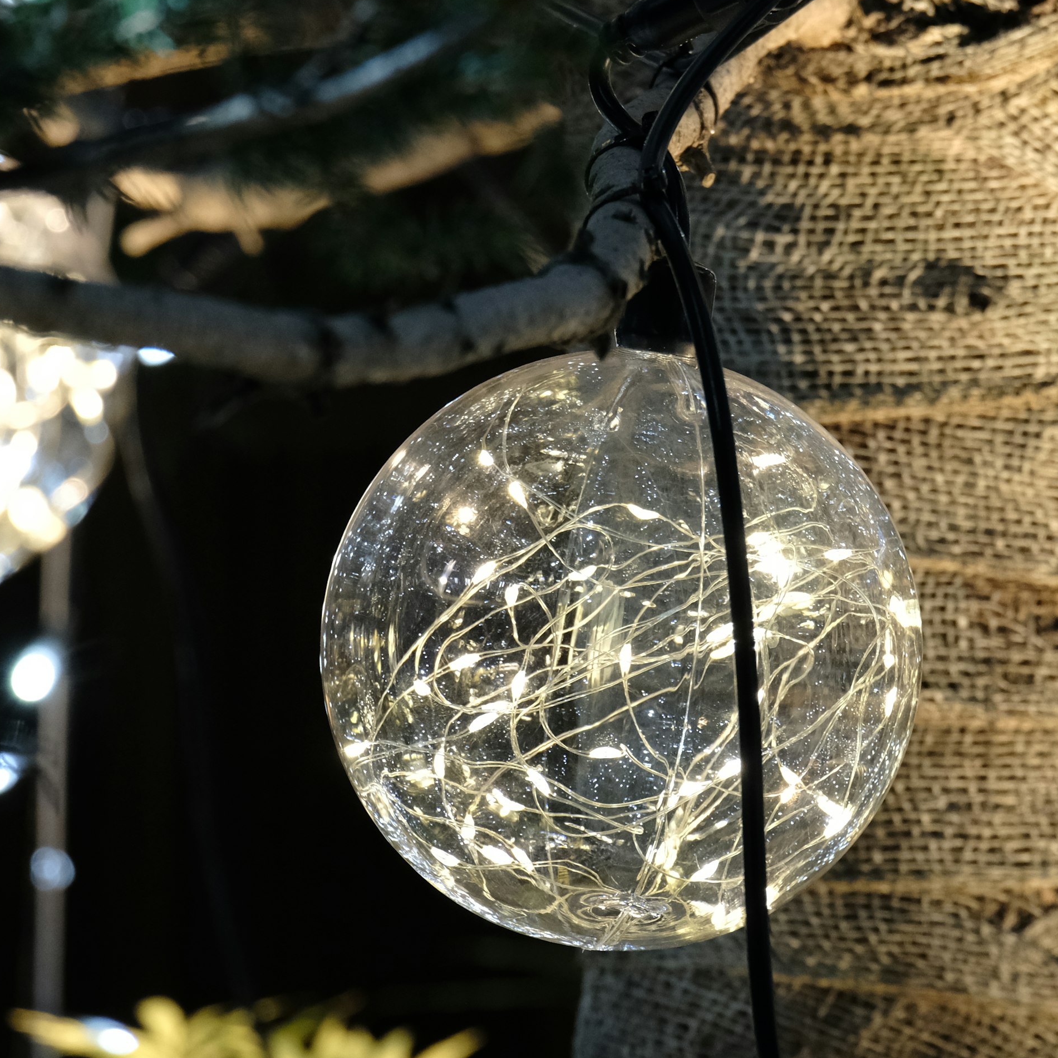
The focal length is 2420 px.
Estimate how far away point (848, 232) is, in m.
1.048
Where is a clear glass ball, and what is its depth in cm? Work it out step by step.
Position in the image: (613, 653)
Edge pixels: (323, 653), (916, 649)
Size in pixels = √((916 - 323)² + (653 - 649)²) = 593 px
True size ≈ 20.0 cm
Depth = focal length × true size / size in pixels = 2420 × 20.0 / 593 = 81.6 cm
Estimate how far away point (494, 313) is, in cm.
77.6
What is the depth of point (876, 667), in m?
0.829
